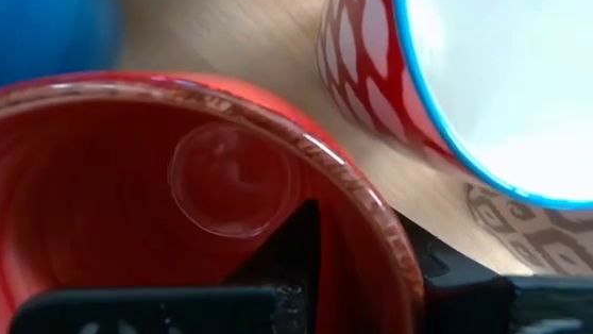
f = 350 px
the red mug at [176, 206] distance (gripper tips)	7.4 cm
